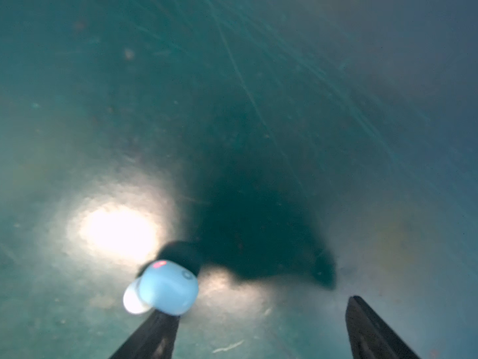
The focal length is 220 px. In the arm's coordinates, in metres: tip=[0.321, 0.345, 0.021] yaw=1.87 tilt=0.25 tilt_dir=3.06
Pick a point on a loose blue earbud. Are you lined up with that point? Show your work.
Loose blue earbud: pixel (162, 288)
Where the gripper would land: (254, 297)
Offset right in the image ≈ -0.035 m
Offset up in the image ≈ 0.017 m
Image right, in the arm's axes = (cos(yaw), sin(yaw)) = (cos(1.87), sin(1.87)) = (-0.295, 0.956)
Image up, in the arm's axes = (-sin(yaw), cos(yaw)) = (-0.956, -0.295)
Move = offset right * image right + offset up * image up = -0.035 * (-0.295, 0.956) + 0.017 * (-0.956, -0.295) = (-0.006, -0.038) m
New position = tip + move = (0.321, 0.345) + (-0.006, -0.038) = (0.315, 0.307) m
Length of the move = sqrt((-0.006)^2 + (-0.038)^2) = 0.038 m
Lined up (within 0.02 m)? 0.038 >= 0.02, so no
